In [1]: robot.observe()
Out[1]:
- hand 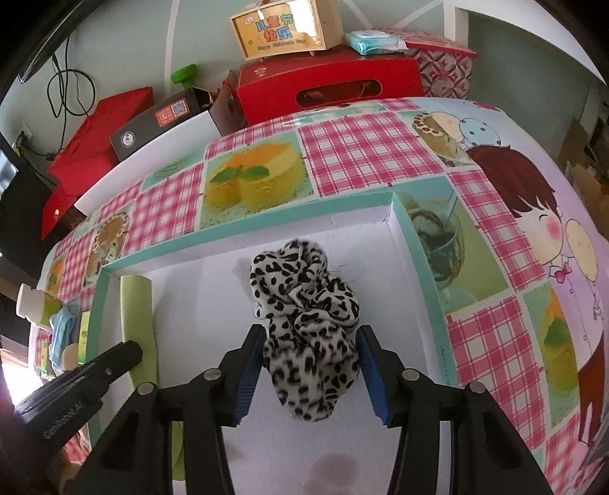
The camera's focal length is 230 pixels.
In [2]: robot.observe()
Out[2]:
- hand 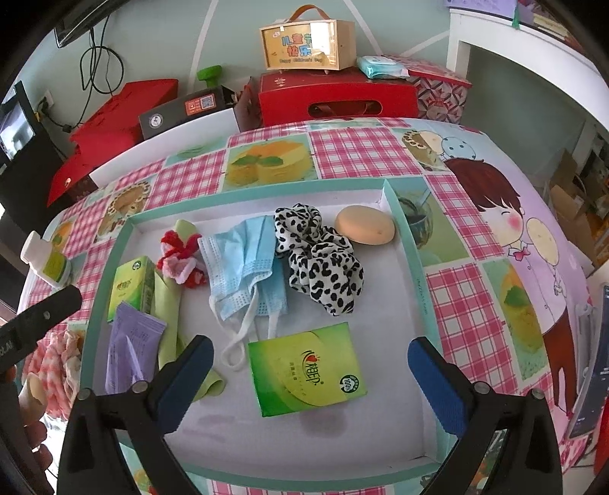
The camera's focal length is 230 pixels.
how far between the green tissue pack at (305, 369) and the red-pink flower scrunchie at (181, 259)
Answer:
approximately 12.5 cm
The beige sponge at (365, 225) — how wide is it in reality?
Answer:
approximately 4.8 cm
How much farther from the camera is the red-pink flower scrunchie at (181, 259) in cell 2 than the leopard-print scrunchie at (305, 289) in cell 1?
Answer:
4.5 cm
